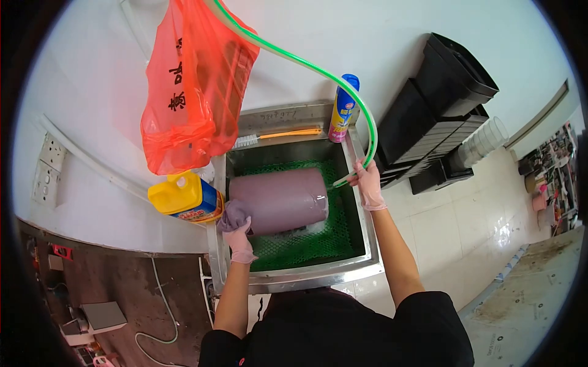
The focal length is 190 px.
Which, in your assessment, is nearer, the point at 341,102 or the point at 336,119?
the point at 341,102

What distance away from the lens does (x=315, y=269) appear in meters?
0.550

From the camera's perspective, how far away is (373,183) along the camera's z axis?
0.441m

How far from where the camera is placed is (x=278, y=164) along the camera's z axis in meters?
0.872

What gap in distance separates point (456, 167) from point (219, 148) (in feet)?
4.429

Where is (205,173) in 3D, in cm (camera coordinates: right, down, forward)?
(-32.9, -1.2, 58.5)

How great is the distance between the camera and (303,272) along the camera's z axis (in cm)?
54.6

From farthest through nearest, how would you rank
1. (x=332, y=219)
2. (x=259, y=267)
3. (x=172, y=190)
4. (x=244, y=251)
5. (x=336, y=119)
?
1. (x=332, y=219)
2. (x=259, y=267)
3. (x=336, y=119)
4. (x=244, y=251)
5. (x=172, y=190)

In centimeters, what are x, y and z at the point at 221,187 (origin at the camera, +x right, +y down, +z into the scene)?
(-28.4, 3.6, 62.7)

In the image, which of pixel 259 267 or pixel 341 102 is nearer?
pixel 341 102

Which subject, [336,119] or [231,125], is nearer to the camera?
[231,125]

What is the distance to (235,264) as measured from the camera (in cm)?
41.1

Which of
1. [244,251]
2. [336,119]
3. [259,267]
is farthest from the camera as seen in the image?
[259,267]

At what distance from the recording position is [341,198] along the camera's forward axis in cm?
81.7

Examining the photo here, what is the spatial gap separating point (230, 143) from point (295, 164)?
20.49 inches

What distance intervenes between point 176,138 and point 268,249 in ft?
2.126

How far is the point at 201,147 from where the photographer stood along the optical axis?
0.825 feet

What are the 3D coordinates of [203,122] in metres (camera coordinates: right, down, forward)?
(-0.140, -0.079, 0.236)

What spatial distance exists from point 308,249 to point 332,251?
0.094m

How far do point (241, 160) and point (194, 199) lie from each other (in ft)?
1.220

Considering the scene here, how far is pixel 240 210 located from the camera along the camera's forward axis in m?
0.473

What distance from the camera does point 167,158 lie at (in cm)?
23.1

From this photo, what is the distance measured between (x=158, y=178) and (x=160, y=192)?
111 mm
